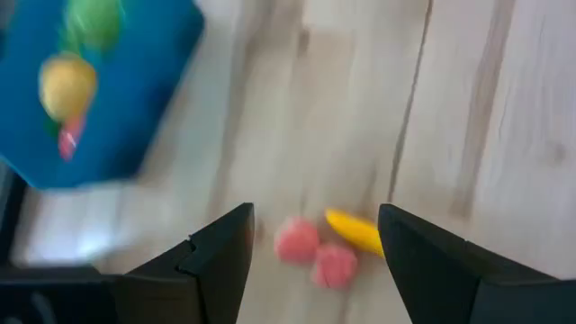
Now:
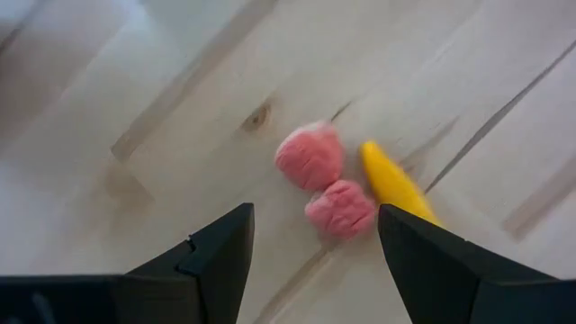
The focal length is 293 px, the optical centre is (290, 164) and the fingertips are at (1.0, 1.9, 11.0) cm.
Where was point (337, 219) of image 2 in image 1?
[331, 274]
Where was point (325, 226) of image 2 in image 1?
[326, 283]
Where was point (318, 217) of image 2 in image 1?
[319, 279]
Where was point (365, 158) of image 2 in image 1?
[329, 223]
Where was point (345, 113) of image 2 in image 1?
[308, 201]
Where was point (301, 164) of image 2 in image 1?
[291, 251]
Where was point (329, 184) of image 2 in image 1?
[314, 253]
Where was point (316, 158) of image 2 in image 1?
[296, 244]
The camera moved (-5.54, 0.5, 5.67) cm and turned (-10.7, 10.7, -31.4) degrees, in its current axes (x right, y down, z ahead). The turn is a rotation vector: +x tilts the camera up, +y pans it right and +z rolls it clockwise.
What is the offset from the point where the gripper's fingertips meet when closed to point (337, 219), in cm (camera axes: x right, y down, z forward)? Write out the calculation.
Same point in image 1: (331, 274)
Lens distortion: small
With the camera's turn undone = (331, 274) rotated by (10.7, -10.7, 31.4) degrees = (232, 209)
Disparity in x = 232 - 337 = -105 px
Pixels from centre = 232 - 290 = -58 px
Depth = (focal length * move right - pixels from centre * move ahead) / disparity = (293 * (-5.54) - (-58) * 5.67) / (-105) = (-1623.22 - (-328.86)) / (-105) = -1294.36 / (-105) = 12.3 cm
Right of the camera = (x - centre x) * depth / focal length = (337 - 290) * 12.3 / 293 = 2.0 cm
Down from the camera = (y - centre y) * depth / focal length = (219 - 164) * 12.3 / 293 = 2.3 cm
From the fingertips = (right, down, depth) - fingertips = (2.0, 2.3, 12.3) - (1.0, 1.9, 11.0) = (1.0, 0.4, 1.3) cm
Would closing now pinch that exact spot? maybe
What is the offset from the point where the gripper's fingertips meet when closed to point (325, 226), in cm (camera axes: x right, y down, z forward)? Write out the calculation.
Same point in image 1: (326, 283)
Lens distortion: small
With the camera's turn undone = (326, 283) rotated by (10.7, -10.7, 31.4) degrees = (223, 213)
Disparity in x = 223 - 325 = -102 px
Pixels from centre = 223 - 290 = -67 px
Depth = (focal length * move right - pixels from centre * move ahead) / disparity = (293 * (-5.54) - (-67) * 5.67) / (-102) = (-1623.22 - (-379.89)) / (-102) = -1243.33 / (-102) = 12.2 cm
Right of the camera = (x - centre x) * depth / focal length = (325 - 290) * 12.2 / 293 = 1.5 cm
Down from the camera = (y - centre y) * depth / focal length = (226 - 164) * 12.2 / 293 = 2.6 cm
From the fingertips = (right, down, depth) - fingertips = (1.5, 2.6, 12.2) - (1.0, 1.9, 11.0) = (0.5, 0.7, 1.2) cm
Would closing now pinch that exact spot? maybe
